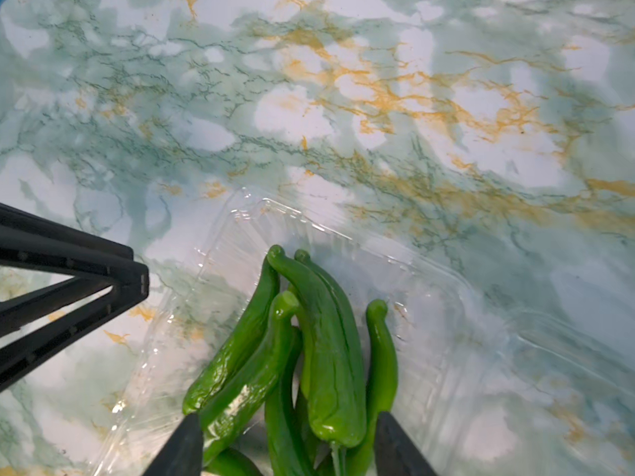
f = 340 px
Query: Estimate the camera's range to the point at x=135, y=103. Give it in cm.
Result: 26.0 cm.
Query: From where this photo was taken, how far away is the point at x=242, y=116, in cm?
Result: 25.0 cm.
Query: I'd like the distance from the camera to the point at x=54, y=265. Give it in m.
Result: 0.116 m.
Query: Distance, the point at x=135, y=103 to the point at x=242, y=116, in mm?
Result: 94 mm.
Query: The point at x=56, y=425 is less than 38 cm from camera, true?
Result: Yes.
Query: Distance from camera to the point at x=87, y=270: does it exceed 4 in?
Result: Yes.
